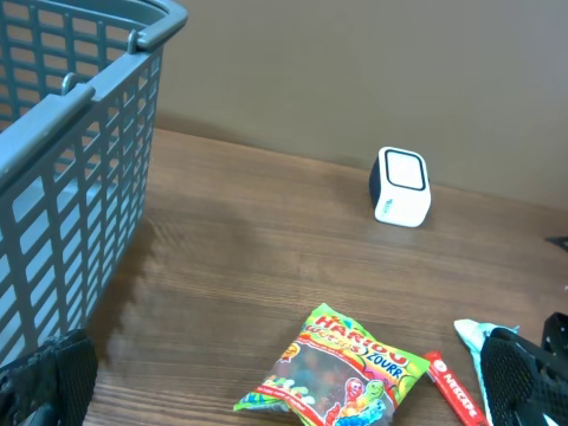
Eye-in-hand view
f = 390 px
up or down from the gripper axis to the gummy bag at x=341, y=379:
down
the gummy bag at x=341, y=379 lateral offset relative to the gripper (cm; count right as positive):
5
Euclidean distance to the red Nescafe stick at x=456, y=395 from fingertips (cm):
40
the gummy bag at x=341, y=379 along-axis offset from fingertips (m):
0.19
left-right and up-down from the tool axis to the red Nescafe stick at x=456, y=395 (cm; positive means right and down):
18, 29
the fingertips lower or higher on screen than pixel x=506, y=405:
higher
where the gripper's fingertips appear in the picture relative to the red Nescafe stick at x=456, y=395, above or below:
above
